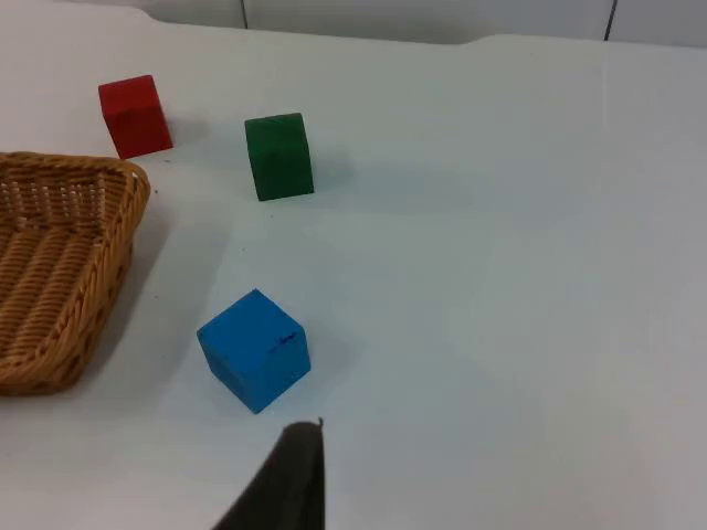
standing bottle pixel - Not in this picture.
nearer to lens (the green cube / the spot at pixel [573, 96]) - The green cube.
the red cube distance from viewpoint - 58.5 cm.
